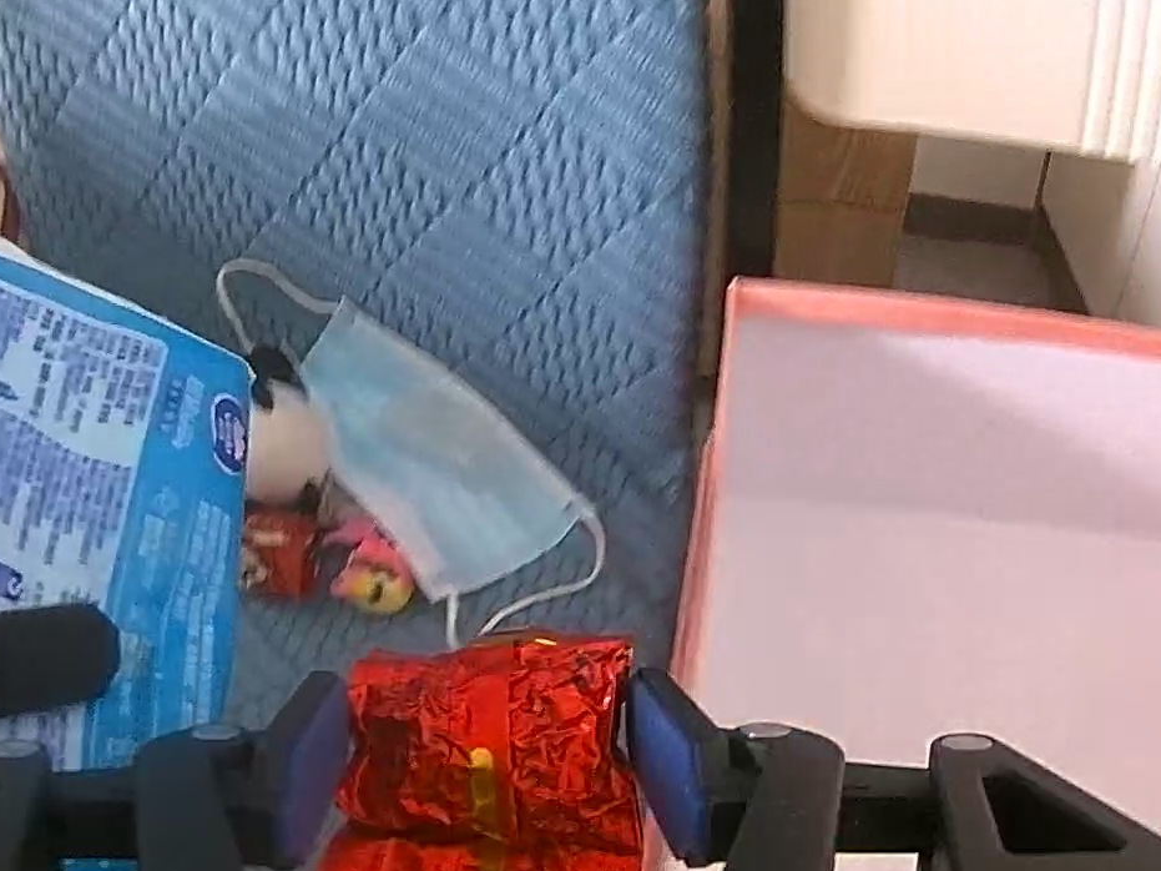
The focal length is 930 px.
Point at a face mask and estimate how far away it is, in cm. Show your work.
Location: (435, 462)
Opposite edges: (335, 475), (465, 384)
Apparent size = sqrt((465 - 335)^2 + (475 - 384)^2) = 159 px
Real size ≈ 8.2 cm
Distance from the camera = focal length * real size / apparent size = 930 * 8.2 / 159 = 48.0 cm
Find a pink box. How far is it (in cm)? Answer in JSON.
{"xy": [1149, 558], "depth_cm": 36.7}
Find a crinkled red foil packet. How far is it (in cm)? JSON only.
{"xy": [490, 800], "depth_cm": 12.8}
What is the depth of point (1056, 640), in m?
0.349
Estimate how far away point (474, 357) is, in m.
0.458
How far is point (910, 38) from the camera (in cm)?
30.2
